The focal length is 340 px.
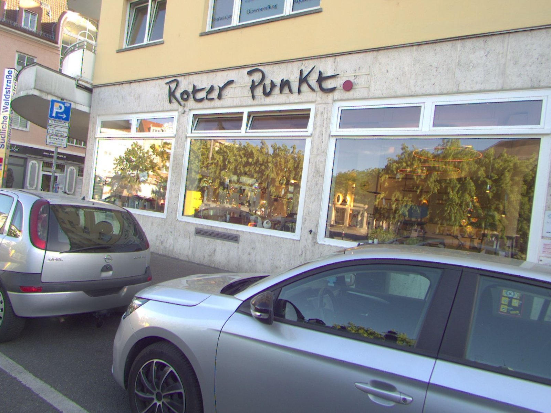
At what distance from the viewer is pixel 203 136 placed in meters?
7.87

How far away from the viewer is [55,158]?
2404 centimetres

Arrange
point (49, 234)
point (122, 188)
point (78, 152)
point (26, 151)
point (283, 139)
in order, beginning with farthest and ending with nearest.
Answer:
point (78, 152) → point (26, 151) → point (122, 188) → point (283, 139) → point (49, 234)

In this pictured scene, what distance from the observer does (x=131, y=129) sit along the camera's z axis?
909cm

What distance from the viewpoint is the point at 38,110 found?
1052cm

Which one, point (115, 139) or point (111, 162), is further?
point (111, 162)

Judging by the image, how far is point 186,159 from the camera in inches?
322

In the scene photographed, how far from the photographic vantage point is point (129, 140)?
9.17 m

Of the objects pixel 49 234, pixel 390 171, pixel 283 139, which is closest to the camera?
pixel 49 234

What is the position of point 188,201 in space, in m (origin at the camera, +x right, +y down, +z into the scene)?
(-2.17, -0.13, 8.35)

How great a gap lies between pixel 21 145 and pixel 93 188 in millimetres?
18049

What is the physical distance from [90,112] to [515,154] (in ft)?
38.4

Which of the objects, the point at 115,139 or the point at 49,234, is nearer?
the point at 49,234

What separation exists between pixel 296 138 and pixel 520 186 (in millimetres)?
5259

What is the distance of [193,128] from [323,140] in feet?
11.2

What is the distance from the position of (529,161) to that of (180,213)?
25.0ft

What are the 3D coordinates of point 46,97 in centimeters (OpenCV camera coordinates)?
(-625, -287, 902)

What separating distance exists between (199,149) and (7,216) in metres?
5.54

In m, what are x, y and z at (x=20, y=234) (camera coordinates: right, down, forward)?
(-2.47, 0.26, 3.16)

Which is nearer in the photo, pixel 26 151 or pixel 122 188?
pixel 122 188

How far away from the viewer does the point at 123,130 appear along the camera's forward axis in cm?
1068

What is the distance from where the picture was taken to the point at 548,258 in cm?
492

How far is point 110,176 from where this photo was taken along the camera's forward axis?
1041cm
